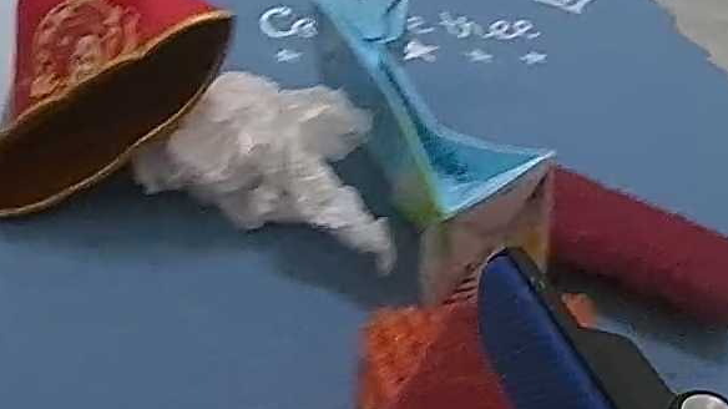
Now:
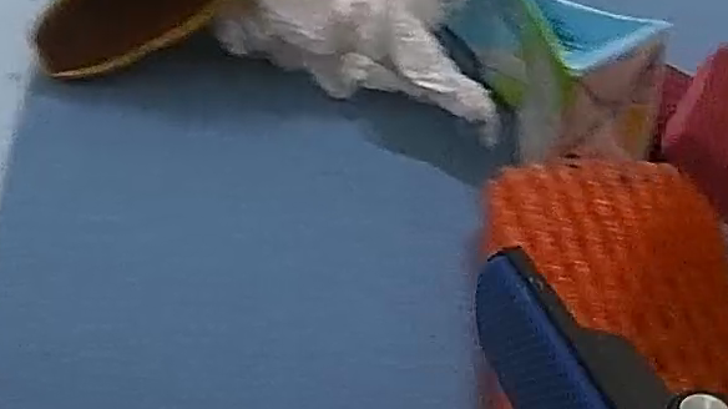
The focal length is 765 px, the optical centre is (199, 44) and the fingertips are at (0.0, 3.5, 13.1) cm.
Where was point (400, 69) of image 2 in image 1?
[299, 205]
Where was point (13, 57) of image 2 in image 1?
out of view
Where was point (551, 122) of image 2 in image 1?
[436, 255]
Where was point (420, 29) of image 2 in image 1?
[318, 166]
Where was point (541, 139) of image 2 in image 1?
[434, 265]
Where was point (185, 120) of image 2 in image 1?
[105, 256]
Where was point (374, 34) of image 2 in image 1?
[275, 172]
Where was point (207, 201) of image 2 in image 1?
[120, 333]
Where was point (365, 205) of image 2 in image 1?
[265, 334]
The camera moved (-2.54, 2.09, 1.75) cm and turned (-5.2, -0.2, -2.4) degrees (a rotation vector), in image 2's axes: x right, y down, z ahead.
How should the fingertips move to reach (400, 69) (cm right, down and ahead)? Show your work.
Same point in image 1: (299, 205)
Lens distortion: small
With the camera's turn undone = (299, 205) rotated by (5.2, 0.2, 2.4) degrees = (295, 138)
Shift in x = 295 − 400 = -105 px
Pixels from centre = 295 − 199 = 96 px
Depth = (focal length × move right − pixels from centre × move ahead) ÷ shift = (765 × (-2.54) − 96 × 1.75) ÷ (-105) = (-1943.1 − 168) ÷ (-105) = -2111.1 ÷ (-105) = 20.1 cm
Right of the camera = (x − centre x) × depth ÷ focal length = (400 − 199) × 20.1 ÷ 765 = 5.3 cm
Down from the camera = (y − centre y) × depth ÷ focal length = (69 − 44) × 20.1 ÷ 765 = 0.7 cm
Offset = (right, down, depth) − fingertips = (5.3, 0.7, 20.1) − (0.0, 3.5, 13.1) = (5.3, -2.8, 7.0) cm
Between the fingers? no
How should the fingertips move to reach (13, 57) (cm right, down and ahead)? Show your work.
Same point in image 1: out of view, so can't triangulate
Estimated depth ≈ 22.9 cm
Right of the camera = (x − centre x) × depth ÷ focal length = (13 − 199) × 22.9 ÷ 765 = -5.6 cm
Down from the camera = (y − centre y) × depth ÷ focal length = (57 − 44) × 22.9 ÷ 765 = 0.4 cm
Offset = (right, down, depth) − fingertips = (-5.6, 0.4, 22.9) − (0.0, 3.5, 13.1) = (-5.6, -3.1, 9.8) cm
Between the fingers? no
